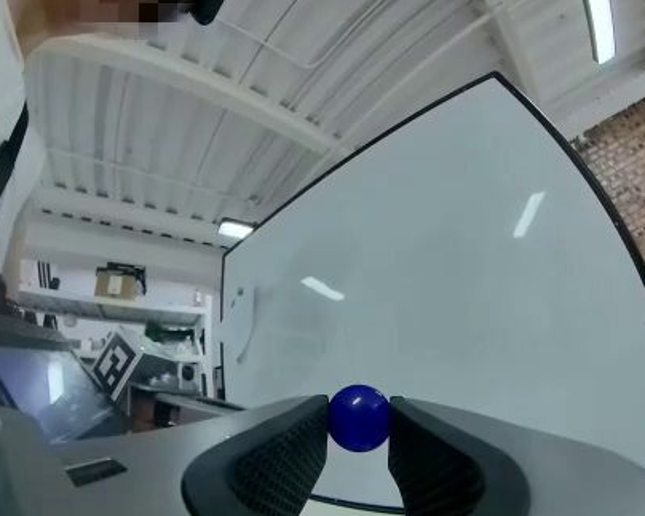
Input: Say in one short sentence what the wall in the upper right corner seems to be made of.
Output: It seems to be made of brick.
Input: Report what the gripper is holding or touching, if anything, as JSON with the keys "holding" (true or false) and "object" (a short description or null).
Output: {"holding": true, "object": "small round blue ball-like object"}
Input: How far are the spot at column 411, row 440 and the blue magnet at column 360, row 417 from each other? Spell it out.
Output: One inch
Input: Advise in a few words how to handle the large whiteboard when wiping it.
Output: Wipe gently with a soft cloth.
